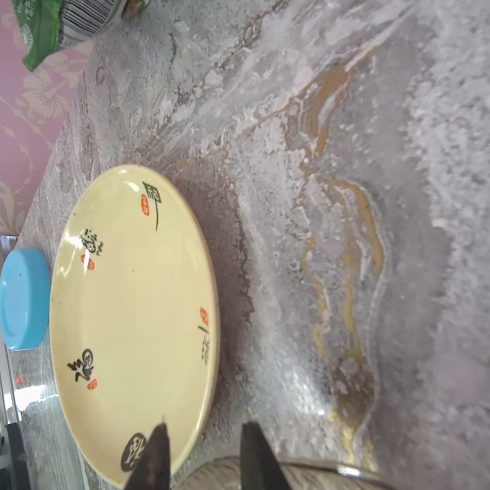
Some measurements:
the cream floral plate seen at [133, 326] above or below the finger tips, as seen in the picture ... Above.
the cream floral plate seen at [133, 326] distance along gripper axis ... 0.092 m.
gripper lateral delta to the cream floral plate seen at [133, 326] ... Left: 0.038 m.
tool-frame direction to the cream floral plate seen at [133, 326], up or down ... Down.
